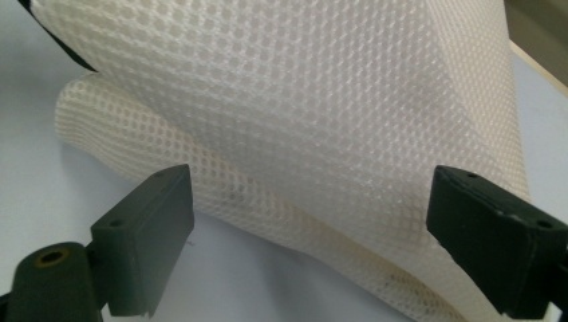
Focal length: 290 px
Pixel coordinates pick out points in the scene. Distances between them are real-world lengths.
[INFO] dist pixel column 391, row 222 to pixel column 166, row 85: 0.09 meters.
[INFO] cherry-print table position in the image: Not visible.
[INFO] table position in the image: column 59, row 195
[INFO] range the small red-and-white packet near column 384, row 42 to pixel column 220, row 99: Small red-and-white packet not found.
